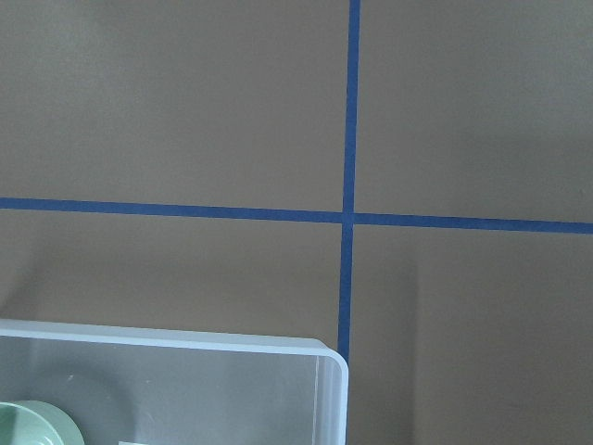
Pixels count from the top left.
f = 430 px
Depth estimate for the spot at pixel (8, 164), please.
0.394 m
Find the depth of the spot at pixel (517, 74).
0.392 m
the depth at the spot at pixel (131, 242)?
0.383 m
Estimate the distance between the camera and the spot at pixel (145, 146).
0.392 m
